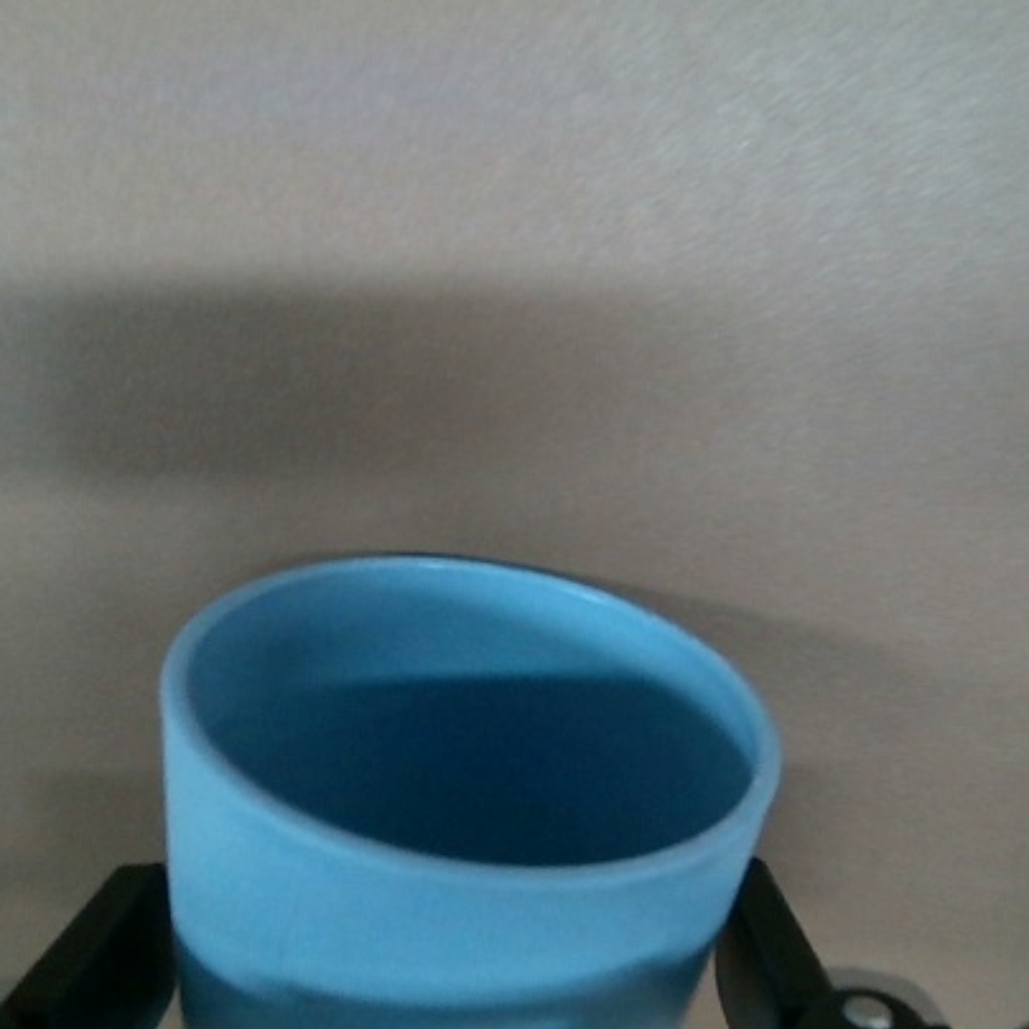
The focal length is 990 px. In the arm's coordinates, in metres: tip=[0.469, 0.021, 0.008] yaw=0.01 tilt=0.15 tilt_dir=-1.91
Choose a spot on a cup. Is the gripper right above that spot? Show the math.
Cup: pixel (467, 788)
Where the gripper would land: (450, 864)
Error right in the picture ≈ 0.003 m
Error up in the picture ≈ 0.015 m
Picture right, in the arm's axes = (cos(yaw), sin(yaw)) = (cos(0.01), sin(0.01)) = (1.000, 0.010)
Picture up, in the arm's axes = (-sin(yaw), cos(yaw)) = (-0.010, 1.000)
Move = error right · picture right + error up · picture up = 0.003 · (1.000, 0.010) + 0.015 · (-0.010, 1.000) = (0.003, 0.015) m
Target = tip + move = (0.469, 0.021) + (0.003, 0.015) = (0.472, 0.036) m
Length of the move = √(0.003² + 0.015²) = 0.015 m
Lined up (within 0.02 m)? 0.015 < 0.02, so yes
